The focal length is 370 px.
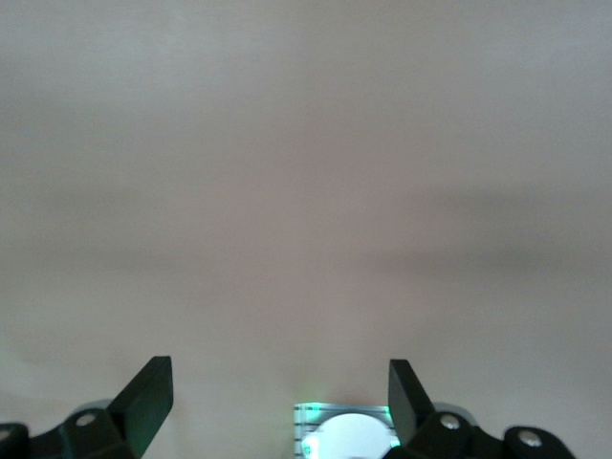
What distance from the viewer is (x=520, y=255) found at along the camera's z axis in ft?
1.82

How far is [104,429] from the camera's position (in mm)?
103

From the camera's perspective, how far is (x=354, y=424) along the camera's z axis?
0.64 metres

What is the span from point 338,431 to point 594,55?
669 mm

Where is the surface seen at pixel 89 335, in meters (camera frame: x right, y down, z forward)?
(-0.387, 0.184, 0.648)

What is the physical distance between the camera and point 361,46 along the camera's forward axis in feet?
1.54

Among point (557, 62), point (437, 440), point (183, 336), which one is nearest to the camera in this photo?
point (437, 440)

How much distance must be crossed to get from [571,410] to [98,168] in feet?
2.89

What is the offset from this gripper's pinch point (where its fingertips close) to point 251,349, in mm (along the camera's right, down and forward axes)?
(-89, 145, 475)

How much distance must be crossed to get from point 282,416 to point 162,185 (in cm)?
46.7

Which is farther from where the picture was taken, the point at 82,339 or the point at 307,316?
the point at 82,339

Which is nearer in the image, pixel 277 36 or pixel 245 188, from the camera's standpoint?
pixel 277 36

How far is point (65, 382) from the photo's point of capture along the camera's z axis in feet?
2.26

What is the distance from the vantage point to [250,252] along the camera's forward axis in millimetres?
578

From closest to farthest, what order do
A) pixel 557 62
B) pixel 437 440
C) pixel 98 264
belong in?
1. pixel 437 440
2. pixel 557 62
3. pixel 98 264

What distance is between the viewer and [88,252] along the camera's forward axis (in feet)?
1.95

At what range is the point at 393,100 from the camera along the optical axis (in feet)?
1.61

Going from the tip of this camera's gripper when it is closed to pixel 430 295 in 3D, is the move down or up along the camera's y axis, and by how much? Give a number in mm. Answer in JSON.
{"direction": "down", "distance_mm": 42}

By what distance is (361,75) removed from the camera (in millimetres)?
483

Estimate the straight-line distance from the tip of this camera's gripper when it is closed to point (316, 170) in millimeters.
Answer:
393

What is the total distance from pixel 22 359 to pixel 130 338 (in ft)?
0.72

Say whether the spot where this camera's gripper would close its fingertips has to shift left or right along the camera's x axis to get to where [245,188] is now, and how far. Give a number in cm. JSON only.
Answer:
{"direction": "left", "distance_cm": 8.2}

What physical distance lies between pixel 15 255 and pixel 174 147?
338mm

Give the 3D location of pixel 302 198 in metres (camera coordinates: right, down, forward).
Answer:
(-0.008, -0.048, 0.543)

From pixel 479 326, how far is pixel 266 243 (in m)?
0.37

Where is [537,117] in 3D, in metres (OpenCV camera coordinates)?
(0.305, -0.152, 0.488)

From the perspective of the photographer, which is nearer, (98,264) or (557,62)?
(557,62)
